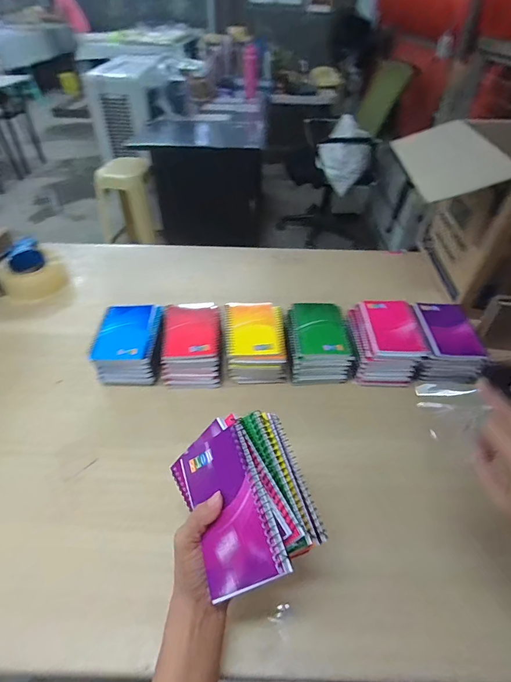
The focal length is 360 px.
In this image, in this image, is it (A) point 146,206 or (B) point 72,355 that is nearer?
(B) point 72,355

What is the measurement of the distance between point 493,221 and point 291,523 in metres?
0.656

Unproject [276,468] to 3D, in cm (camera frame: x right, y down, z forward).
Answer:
(2.0, 12.2, 34.8)

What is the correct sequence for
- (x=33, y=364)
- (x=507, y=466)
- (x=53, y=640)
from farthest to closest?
(x=33, y=364), (x=53, y=640), (x=507, y=466)

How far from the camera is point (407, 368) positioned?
2.005ft

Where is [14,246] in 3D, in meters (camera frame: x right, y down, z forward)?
(-0.555, -0.218, 0.840)

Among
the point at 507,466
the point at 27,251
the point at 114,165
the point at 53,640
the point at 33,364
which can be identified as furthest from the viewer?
the point at 114,165

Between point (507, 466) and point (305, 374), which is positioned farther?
point (305, 374)

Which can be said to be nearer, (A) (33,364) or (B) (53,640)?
(B) (53,640)

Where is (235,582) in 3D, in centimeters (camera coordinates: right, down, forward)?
(-1.7, 20.2, 30.6)

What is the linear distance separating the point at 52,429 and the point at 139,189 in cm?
221.0

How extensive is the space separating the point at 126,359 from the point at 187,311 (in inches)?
5.77

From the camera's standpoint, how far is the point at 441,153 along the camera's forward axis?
89.7cm

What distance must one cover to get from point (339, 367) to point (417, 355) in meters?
0.125

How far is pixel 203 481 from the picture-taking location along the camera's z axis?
1.184 ft

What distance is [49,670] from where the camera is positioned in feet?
1.196

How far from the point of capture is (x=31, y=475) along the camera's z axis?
1.688ft

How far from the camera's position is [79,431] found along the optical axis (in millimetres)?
560

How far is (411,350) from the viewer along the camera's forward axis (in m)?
0.588

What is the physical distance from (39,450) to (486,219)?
860mm

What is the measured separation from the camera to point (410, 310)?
2.202 feet

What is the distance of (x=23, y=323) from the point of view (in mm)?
740

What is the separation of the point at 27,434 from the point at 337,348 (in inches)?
19.81
